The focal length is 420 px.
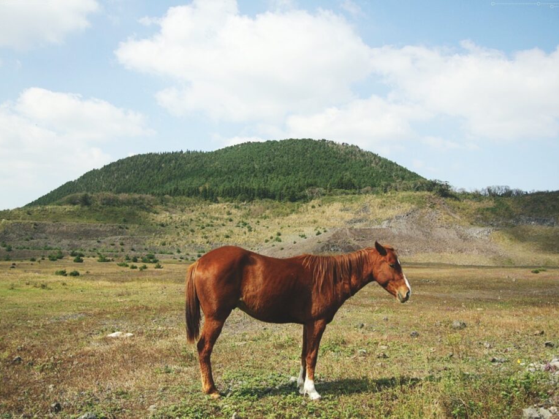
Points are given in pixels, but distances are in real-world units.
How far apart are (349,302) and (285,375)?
1599 cm

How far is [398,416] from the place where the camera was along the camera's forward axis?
6593mm

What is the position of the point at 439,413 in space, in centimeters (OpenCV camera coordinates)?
(251, 321, 657)

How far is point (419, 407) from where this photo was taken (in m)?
6.73

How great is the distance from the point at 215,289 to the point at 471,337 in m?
9.61

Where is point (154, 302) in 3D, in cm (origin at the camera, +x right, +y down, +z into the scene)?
(-702, 524, 2315)

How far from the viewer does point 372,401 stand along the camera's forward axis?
23.9 feet

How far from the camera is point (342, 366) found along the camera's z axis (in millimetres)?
9970

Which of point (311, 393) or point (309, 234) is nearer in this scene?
point (311, 393)

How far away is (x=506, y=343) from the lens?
1235 centimetres

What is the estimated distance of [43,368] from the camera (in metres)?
10.00

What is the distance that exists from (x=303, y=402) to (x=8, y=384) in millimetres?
6203

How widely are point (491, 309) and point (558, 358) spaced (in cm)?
1157

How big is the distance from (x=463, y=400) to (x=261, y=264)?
4.08 meters

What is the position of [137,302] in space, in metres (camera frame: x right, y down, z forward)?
(-8.02, 5.25, 23.35)

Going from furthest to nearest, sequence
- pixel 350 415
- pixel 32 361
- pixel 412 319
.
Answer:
pixel 412 319 > pixel 32 361 > pixel 350 415

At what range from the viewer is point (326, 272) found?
832 cm

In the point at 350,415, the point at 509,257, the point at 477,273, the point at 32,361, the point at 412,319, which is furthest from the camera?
the point at 509,257

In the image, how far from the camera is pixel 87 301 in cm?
2340

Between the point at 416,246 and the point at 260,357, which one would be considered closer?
the point at 260,357

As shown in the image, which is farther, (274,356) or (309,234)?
(309,234)

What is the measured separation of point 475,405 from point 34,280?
33.5m

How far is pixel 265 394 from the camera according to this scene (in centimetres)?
787
